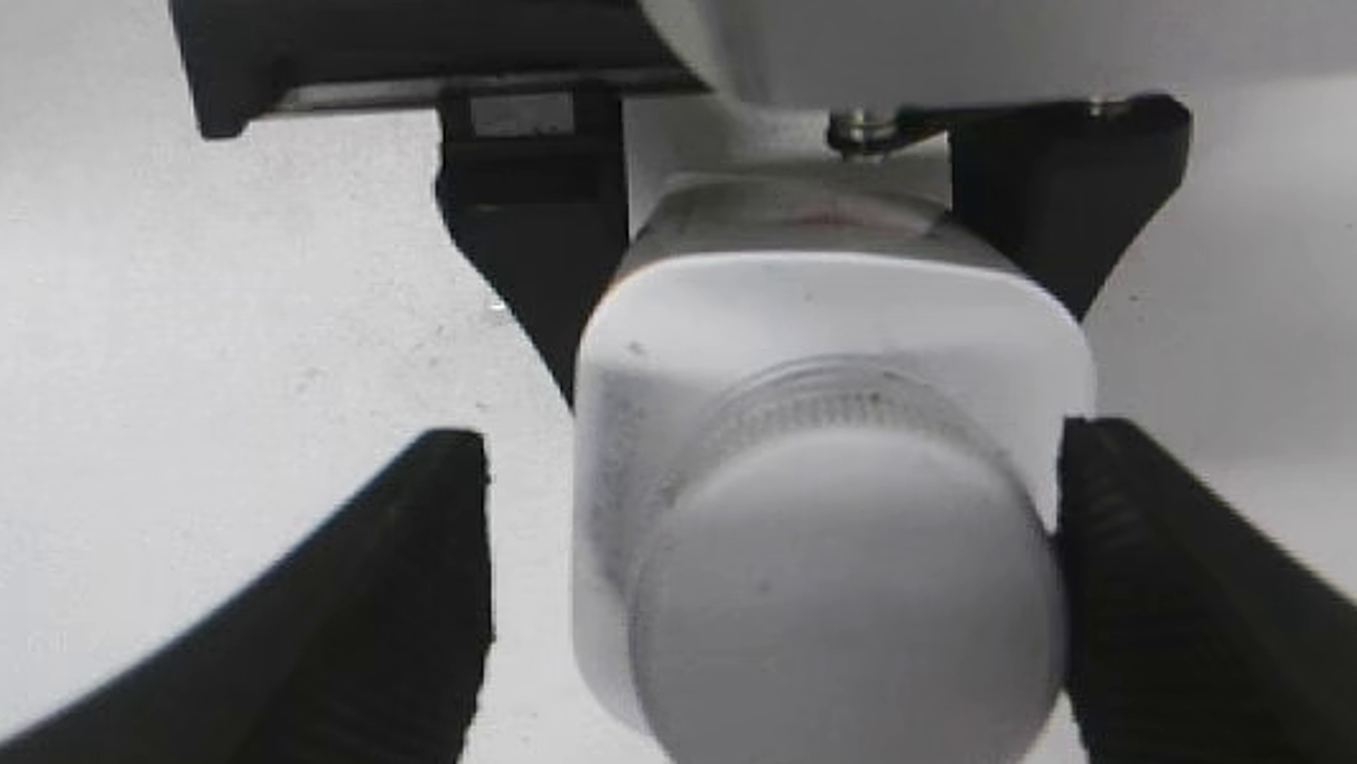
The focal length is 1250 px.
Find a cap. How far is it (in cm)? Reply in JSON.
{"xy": [843, 648], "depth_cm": 10.6}
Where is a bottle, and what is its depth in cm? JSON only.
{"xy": [833, 332], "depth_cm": 12.8}
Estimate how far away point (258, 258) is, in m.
0.223
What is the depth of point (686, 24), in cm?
9.1
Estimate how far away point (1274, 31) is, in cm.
9.1
